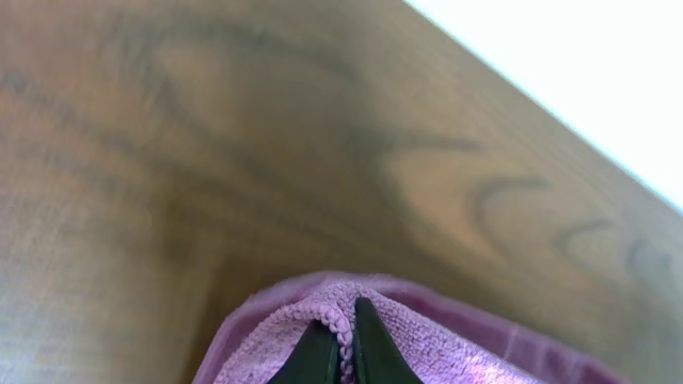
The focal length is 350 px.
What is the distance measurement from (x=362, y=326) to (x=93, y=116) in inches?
4.71

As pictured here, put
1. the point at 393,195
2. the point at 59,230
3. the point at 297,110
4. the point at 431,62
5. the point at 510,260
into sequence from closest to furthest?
the point at 59,230
the point at 297,110
the point at 393,195
the point at 431,62
the point at 510,260

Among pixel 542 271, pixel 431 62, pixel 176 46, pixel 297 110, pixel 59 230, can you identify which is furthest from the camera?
pixel 542 271

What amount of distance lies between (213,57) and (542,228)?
0.858 feet

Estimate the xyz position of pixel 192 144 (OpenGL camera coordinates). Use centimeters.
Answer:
(-6.1, 2.0, -14.0)

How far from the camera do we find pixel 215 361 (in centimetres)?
13.4

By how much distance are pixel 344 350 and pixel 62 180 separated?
0.370 feet

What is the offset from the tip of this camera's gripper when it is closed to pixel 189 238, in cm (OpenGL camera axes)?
(-6.0, 1.6, -4.2)

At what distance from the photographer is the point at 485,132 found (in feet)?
0.797

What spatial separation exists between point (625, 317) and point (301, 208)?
36.8 centimetres

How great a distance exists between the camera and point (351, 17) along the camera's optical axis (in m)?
0.188

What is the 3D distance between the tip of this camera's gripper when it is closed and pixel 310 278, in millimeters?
70

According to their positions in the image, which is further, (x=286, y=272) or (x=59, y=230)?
(x=286, y=272)

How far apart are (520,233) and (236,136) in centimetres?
21.3

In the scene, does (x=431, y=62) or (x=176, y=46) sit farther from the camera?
(x=431, y=62)

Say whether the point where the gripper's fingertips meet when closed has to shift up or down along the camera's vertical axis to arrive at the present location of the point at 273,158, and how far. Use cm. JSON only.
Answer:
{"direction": "up", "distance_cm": 4.9}

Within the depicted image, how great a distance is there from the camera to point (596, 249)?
0.318 metres

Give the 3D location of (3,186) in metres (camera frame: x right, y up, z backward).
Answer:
(-0.108, 0.002, -0.109)

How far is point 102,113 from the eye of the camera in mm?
124

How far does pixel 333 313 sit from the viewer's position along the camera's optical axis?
80mm

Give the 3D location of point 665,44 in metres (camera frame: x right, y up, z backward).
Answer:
(0.214, 0.099, -0.229)

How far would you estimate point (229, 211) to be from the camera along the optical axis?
0.146 m

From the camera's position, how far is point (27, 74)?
0.374 feet

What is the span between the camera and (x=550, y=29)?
9.19 inches

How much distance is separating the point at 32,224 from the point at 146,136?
4.6cm

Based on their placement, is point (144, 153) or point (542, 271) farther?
point (542, 271)

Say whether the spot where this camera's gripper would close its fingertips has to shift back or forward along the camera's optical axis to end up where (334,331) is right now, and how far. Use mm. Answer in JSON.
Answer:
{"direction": "back", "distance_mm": 23}
